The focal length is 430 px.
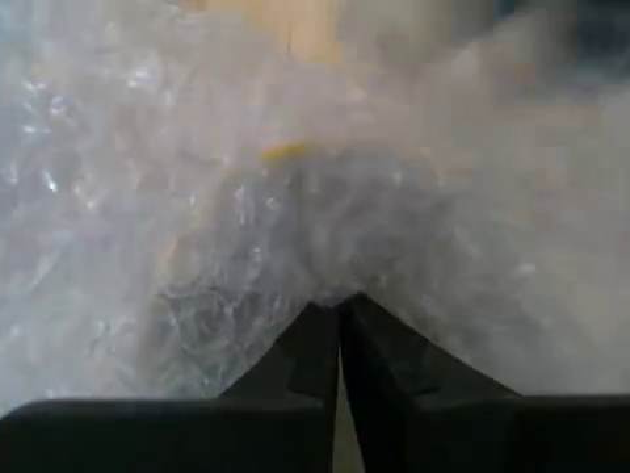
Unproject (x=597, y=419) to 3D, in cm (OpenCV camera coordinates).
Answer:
(2.3, 1.5, 3.5)

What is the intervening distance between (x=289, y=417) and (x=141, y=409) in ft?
0.038

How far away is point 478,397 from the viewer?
0.186ft

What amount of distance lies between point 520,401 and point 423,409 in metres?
0.020

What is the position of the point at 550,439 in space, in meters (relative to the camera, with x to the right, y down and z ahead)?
(0.019, 0.017, 0.035)

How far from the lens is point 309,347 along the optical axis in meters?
0.071

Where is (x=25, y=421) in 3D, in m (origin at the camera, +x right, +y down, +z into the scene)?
(-0.023, 0.014, 0.032)

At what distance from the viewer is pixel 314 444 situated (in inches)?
1.35

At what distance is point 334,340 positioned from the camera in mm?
75

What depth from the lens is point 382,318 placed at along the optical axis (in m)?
0.085

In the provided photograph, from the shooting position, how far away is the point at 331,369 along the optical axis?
0.066 metres

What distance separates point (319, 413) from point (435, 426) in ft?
0.078

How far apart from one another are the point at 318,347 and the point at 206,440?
39mm

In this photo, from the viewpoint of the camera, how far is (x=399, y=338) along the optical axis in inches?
2.97

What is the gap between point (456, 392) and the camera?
0.191ft

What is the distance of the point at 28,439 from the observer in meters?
0.033
